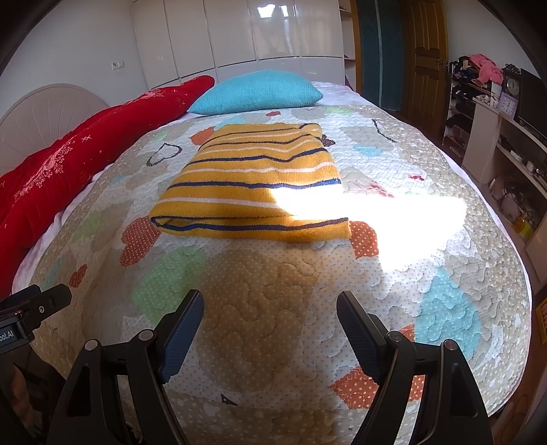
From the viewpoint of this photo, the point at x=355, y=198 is 24.5 centimetres away.
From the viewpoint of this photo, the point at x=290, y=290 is 17.5 centimetres away.
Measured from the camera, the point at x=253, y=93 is 54.2 centimetres away.
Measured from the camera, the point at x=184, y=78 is 165.1 centimetres away.
